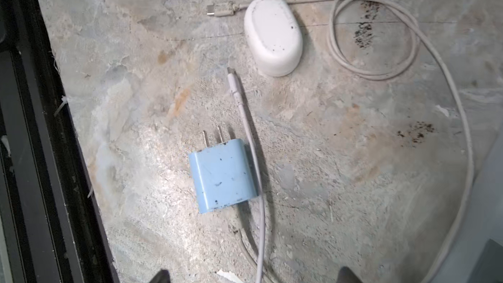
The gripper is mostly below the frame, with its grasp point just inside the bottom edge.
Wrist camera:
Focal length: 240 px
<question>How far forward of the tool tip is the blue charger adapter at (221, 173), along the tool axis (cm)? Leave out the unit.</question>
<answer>8.6</answer>
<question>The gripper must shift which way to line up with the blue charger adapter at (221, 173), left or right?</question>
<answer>left</answer>
